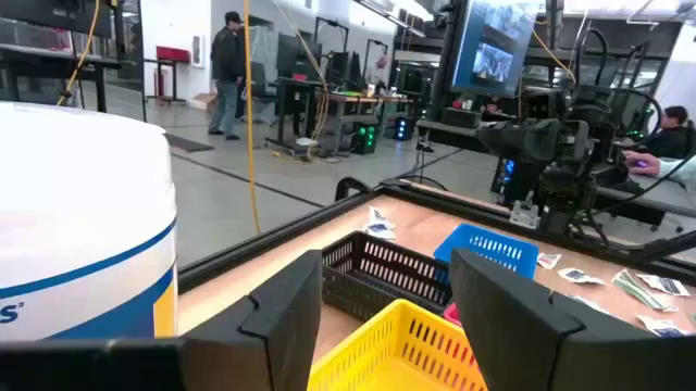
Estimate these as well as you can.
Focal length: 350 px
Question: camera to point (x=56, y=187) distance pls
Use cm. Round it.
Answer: around 10 cm

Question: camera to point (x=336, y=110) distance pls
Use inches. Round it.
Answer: around 174 in

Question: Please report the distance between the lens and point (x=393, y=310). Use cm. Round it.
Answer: around 31 cm

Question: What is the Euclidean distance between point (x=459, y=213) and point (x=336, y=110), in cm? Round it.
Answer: around 386 cm

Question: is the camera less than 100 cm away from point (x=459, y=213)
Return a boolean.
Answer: true

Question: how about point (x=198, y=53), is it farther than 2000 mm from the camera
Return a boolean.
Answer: true

